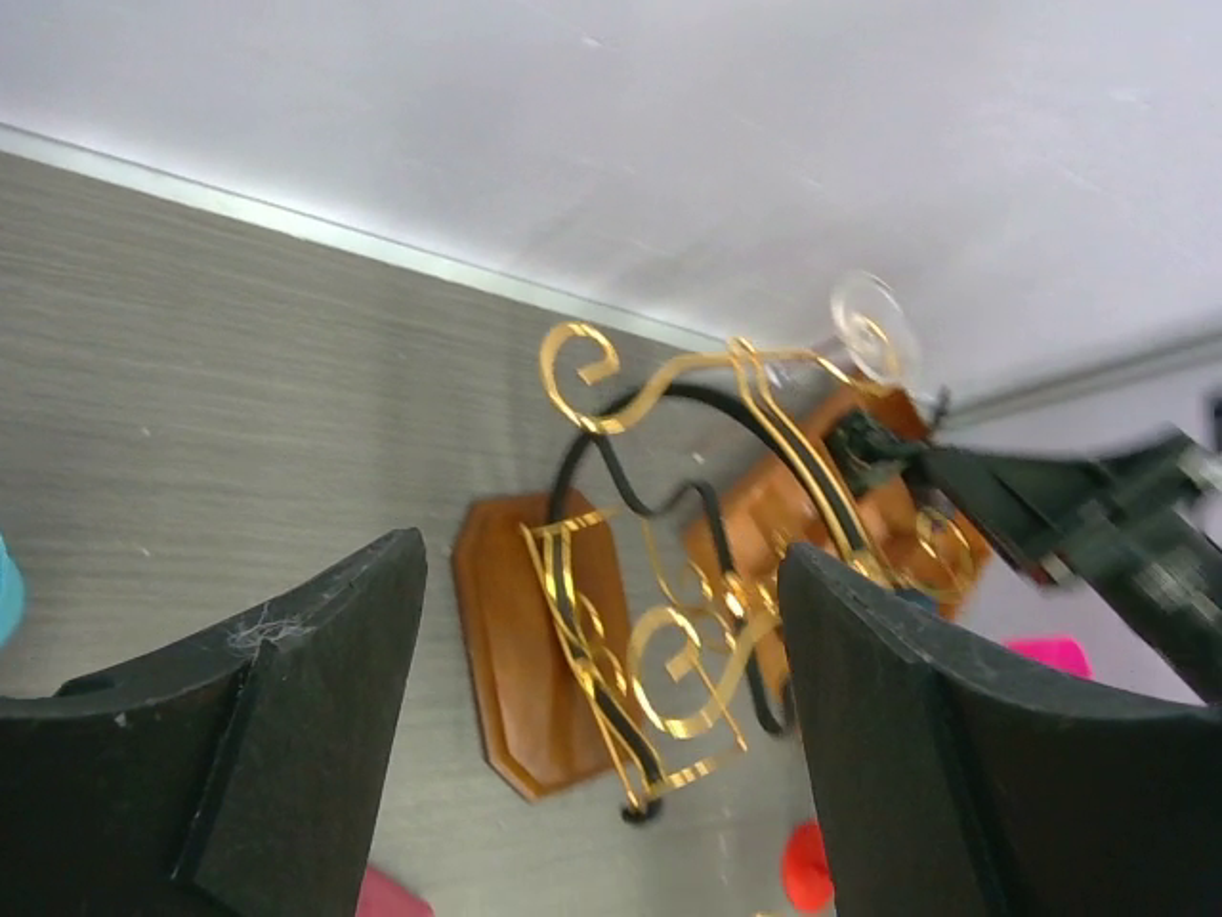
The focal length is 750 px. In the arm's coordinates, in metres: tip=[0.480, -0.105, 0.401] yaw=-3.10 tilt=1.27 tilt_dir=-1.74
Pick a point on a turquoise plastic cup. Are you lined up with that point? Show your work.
Turquoise plastic cup: pixel (10, 577)
Where the gripper would land if lowered straight down: (249, 651)
Error right in the picture: about -0.122 m
Error up in the picture: about 0.032 m
Picture right, in the arm's axes = (cos(yaw), sin(yaw)) = (cos(-3.10), sin(-3.10)) = (-0.999, -0.042)
Picture up, in the arm's axes = (-sin(yaw), cos(yaw)) = (0.042, -0.999)
Move = error right * picture right + error up * picture up = -0.122 * (-0.999, -0.042) + 0.032 * (0.042, -0.999) = (0.123, -0.027) m
New position = tip + move = (0.480, -0.105) + (0.123, -0.027) = (0.603, -0.132) m
Length of the move = sqrt(0.123^2 + (-0.027)^2) = 0.126 m
Lined up (within 0.02 m)? 0.126 >= 0.02, so no
